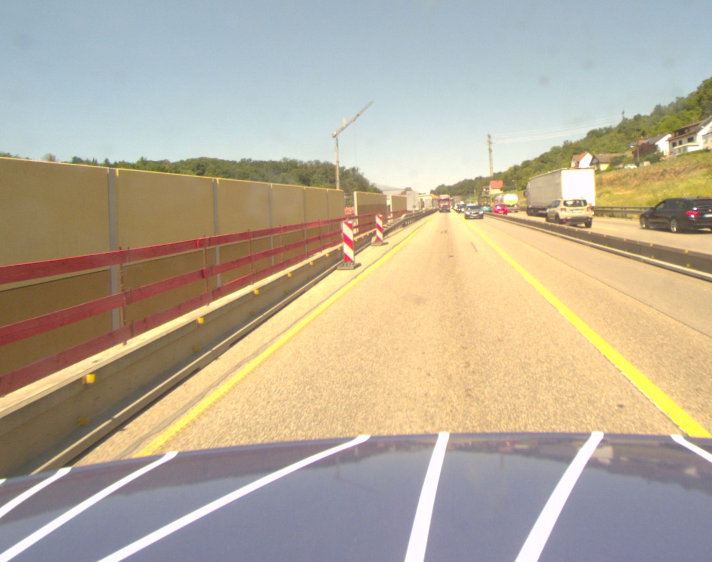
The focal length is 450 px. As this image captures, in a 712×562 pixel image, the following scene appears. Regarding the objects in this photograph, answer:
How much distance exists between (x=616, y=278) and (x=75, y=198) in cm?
1193

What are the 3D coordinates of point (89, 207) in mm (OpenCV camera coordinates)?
(-5949, -1809, 11820)

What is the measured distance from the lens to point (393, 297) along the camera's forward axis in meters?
8.40

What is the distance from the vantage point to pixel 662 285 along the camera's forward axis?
24.9ft

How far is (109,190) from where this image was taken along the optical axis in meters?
12.4

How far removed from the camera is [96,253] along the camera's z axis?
1207 centimetres

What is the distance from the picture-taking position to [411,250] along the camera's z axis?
53.9 feet

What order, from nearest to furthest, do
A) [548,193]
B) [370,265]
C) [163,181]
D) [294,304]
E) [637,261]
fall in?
[294,304] < [637,261] < [370,265] < [163,181] < [548,193]

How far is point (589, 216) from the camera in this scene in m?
20.4

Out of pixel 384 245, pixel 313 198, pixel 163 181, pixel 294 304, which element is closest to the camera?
pixel 294 304

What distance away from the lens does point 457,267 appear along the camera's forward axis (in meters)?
11.6

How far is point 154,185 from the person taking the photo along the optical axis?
45.8 ft

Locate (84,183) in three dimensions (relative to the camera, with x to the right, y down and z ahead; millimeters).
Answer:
(-6008, -2325, 11633)

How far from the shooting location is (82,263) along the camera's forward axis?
11720mm

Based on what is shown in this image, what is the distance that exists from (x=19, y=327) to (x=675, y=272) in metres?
12.8

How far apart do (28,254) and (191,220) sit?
567 centimetres

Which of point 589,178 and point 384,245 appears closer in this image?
point 384,245

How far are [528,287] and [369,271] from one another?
15.2 feet

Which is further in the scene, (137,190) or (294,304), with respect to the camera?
(137,190)

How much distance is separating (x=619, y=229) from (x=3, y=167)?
22.6m

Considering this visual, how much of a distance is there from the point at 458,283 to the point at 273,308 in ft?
12.6

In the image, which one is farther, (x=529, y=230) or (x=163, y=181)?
(x=529, y=230)

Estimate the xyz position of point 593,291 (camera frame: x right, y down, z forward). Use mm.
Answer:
(4248, 239, 7521)
